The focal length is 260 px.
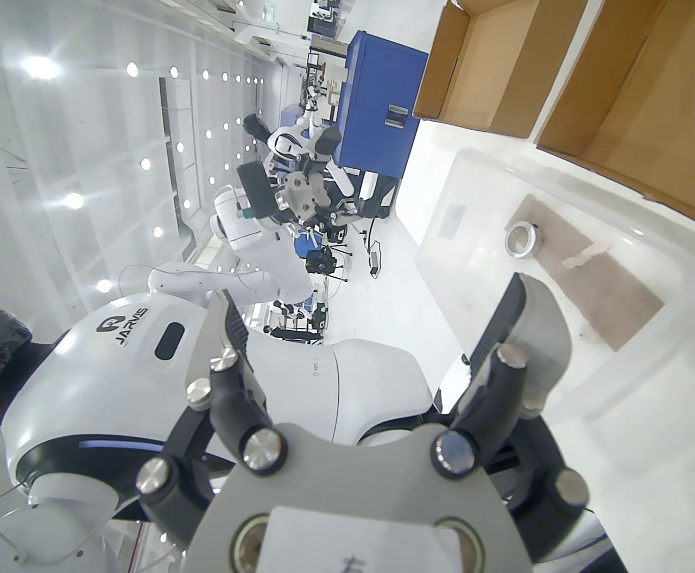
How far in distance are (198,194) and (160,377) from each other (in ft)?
21.733

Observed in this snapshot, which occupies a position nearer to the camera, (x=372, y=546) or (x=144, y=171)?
(x=372, y=546)

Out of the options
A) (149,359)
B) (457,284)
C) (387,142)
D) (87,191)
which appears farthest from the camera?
(87,191)

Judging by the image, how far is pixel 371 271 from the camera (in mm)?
2873

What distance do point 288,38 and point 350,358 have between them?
289.30 inches

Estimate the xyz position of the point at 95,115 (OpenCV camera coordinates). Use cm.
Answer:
(-362.5, -211.6, 319.1)

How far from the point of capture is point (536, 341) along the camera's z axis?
0.261 feet

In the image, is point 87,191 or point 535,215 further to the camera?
point 87,191

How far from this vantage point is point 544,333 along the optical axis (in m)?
0.080

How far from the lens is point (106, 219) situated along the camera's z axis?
3.632 meters

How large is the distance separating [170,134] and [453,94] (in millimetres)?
6009

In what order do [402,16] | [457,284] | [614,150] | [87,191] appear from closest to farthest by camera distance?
[614,150]
[457,284]
[402,16]
[87,191]

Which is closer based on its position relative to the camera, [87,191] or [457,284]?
[457,284]

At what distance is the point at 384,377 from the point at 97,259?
196.51 inches

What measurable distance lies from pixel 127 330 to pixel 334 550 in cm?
41.8

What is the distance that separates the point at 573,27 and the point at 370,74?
1.164 meters

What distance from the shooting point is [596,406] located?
24.9cm

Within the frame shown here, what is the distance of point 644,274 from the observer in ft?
0.748

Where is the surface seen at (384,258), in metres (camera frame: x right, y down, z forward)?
(0.279, -0.132, 2.660)

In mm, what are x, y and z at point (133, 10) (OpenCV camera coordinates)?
(-3346, -3827, 3314)

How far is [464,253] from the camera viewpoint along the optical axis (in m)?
0.462

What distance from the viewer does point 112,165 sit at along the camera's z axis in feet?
11.763

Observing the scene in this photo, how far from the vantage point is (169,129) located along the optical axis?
15.188 ft
